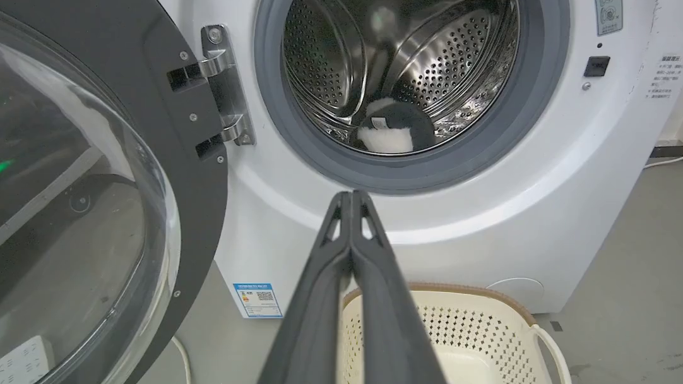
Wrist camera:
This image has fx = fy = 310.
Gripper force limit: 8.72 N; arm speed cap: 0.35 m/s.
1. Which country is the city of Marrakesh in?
Morocco
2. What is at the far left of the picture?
An open round washer door
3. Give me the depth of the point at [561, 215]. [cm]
roughly 42 cm
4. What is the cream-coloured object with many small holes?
It is a plastic basket with a handle.
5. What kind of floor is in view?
It is a plain, smooth grey floor.
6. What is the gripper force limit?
The gripper force limit is 8.72 N.
